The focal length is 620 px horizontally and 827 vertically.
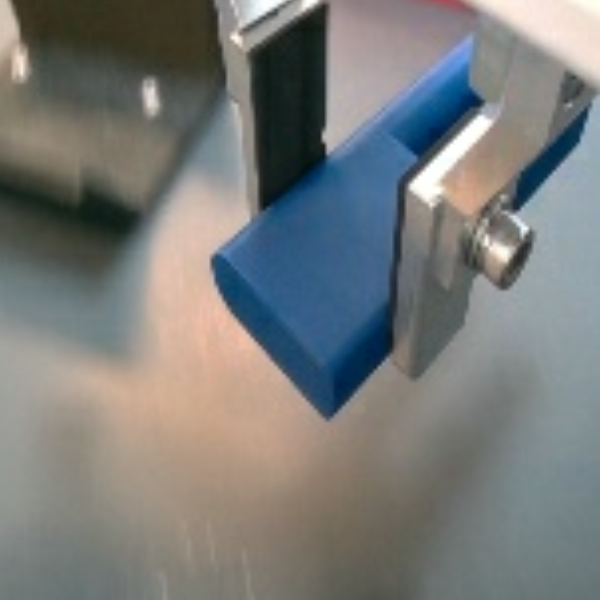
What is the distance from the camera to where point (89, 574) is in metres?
0.181

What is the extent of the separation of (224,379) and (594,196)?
15.8cm

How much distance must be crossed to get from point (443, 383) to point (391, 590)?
0.195ft

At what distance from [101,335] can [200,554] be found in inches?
3.22

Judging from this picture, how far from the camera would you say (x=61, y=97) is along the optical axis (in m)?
0.307

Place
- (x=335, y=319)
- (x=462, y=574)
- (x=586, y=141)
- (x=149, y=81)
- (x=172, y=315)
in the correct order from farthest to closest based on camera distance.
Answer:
(x=149, y=81) > (x=586, y=141) > (x=172, y=315) > (x=462, y=574) > (x=335, y=319)

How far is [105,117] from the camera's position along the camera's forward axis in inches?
11.62

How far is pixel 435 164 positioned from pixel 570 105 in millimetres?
23

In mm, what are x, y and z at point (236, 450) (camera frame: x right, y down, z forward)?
(-21, 37, 200)

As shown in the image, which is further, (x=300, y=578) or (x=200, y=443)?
(x=200, y=443)

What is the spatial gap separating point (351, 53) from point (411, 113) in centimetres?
16.6

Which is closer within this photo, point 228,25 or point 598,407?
point 228,25

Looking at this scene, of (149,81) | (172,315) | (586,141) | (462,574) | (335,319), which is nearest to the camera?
(335,319)

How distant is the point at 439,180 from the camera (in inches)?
4.19

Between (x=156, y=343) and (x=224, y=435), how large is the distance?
4.2 cm

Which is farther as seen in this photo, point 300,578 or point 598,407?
point 598,407

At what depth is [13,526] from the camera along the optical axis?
0.192 metres

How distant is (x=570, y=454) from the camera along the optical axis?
188 mm

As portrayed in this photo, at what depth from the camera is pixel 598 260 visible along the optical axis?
23.1cm

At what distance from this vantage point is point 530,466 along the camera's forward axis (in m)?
0.187

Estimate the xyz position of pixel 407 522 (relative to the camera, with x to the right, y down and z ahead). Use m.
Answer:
(0.032, 0.050, 0.181)

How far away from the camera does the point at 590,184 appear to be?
25.5cm

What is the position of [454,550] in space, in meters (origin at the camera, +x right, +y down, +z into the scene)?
(0.045, 0.055, 0.175)
